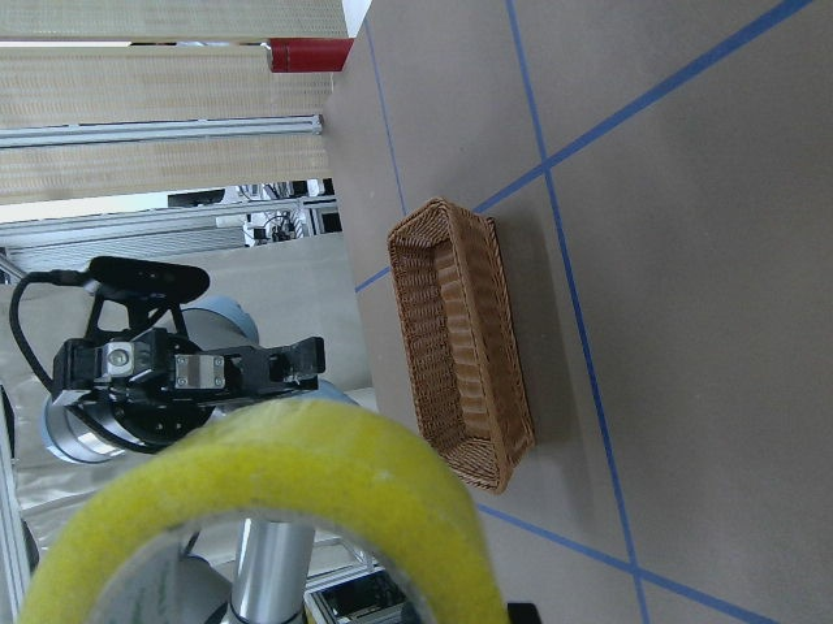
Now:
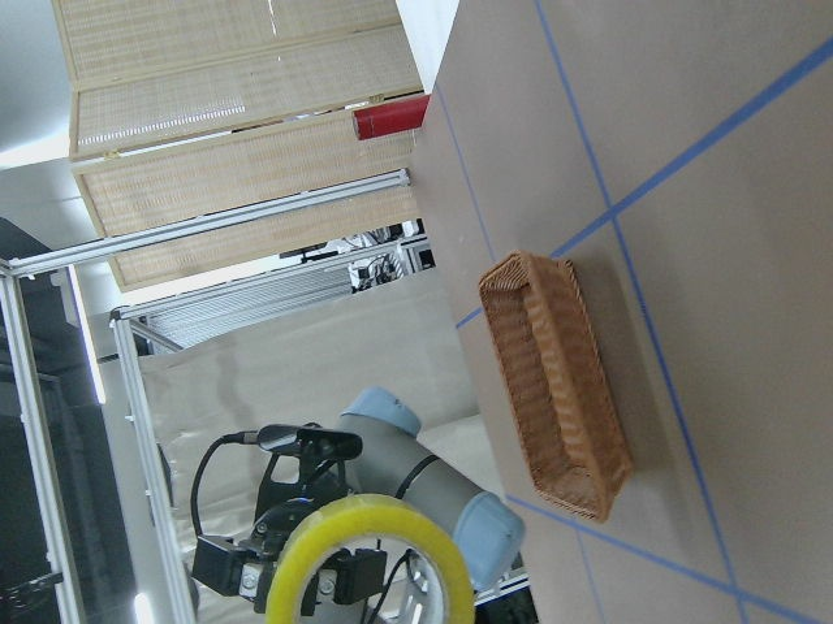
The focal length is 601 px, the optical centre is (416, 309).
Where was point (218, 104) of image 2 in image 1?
[112, 11]
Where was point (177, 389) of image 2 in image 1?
[25, 326]
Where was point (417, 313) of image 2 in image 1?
[313, 275]
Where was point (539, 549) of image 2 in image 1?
hidden
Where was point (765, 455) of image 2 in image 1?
[687, 427]
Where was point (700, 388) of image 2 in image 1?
[624, 354]
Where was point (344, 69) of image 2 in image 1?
[263, 1]
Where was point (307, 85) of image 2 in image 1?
[220, 10]
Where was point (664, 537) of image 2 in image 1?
[558, 514]
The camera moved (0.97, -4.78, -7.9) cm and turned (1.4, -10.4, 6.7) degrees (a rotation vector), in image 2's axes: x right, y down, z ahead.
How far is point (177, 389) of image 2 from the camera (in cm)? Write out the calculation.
Match in image 1: (25, 326)
Lens distortion: small
Corrected for the turn = (25, 326) rotated by (-1.4, 10.4, -6.7) degrees = (169, 374)
Parallax in y = 374 - 389 = -15 px
Pixels from centre = 374 - 309 = 65 px
Depth = (focal length * move down - pixels from centre * move ahead) / parallax = (601 * (-4.78) - 65 * (-7.9)) / (-15) = (-2872.78 - (-513.5)) / (-15) = -2359.28 / (-15) = 157.3 cm
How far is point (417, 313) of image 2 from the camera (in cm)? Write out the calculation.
Match in image 1: (313, 275)
Lens distortion: small
Corrected for the turn = (313, 275) rotated by (-1.4, 10.4, -6.7) degrees = (421, 296)
Parallax in y = 296 - 313 = -17 px
Pixels from centre = 296 - 309 = -13 px
Depth = (focal length * move down - pixels from centre * move ahead) / parallax = (601 * (-4.78) - (-13) * (-7.9)) / (-17) = (-2872.78 - 102.7) / (-17) = -2975.48 / (-17) = 175.0 cm
